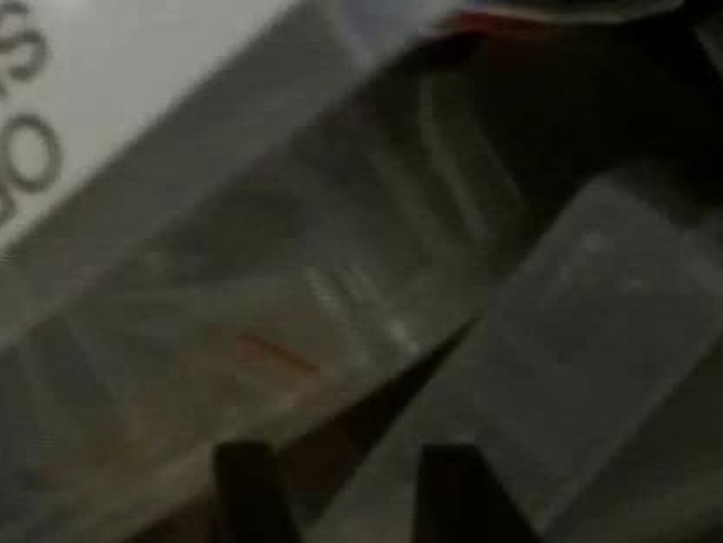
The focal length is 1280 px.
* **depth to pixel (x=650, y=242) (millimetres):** 159
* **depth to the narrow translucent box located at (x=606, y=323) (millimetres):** 161
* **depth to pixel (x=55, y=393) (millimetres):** 165
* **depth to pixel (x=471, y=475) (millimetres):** 161
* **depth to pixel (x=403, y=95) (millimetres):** 172
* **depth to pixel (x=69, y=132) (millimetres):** 91
